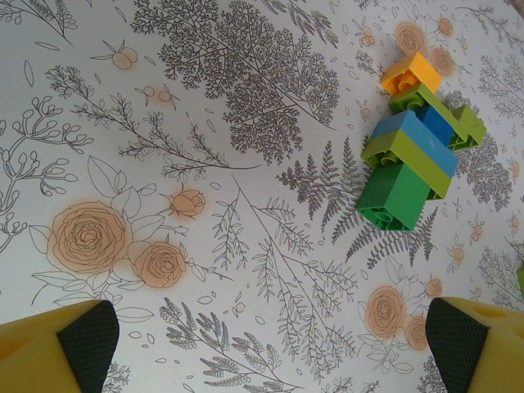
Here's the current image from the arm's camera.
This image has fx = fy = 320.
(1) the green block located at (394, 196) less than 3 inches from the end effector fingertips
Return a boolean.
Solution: False
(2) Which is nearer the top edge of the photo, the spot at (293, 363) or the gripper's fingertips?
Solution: The gripper's fingertips
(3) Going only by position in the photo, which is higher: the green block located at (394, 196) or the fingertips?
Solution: The green block located at (394, 196)
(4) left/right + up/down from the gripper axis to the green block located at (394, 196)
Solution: 3.5 inches to the right and 1.0 inches down
